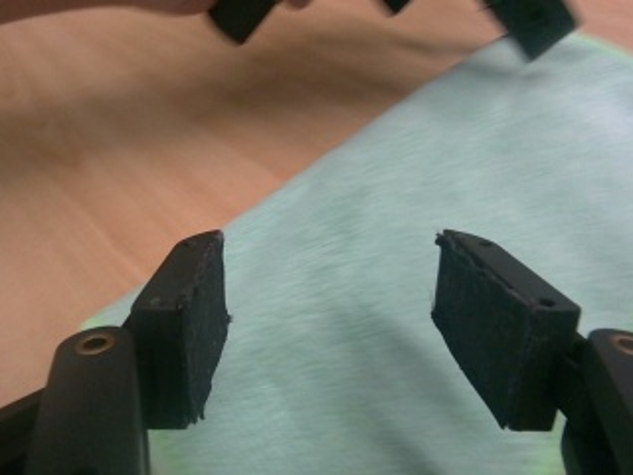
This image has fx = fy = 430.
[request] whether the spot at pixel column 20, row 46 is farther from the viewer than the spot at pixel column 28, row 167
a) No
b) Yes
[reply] b)
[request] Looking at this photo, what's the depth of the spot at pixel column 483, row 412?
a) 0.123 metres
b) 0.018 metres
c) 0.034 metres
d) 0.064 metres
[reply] a)
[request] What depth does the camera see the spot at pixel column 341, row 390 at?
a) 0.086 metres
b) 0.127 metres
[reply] b)
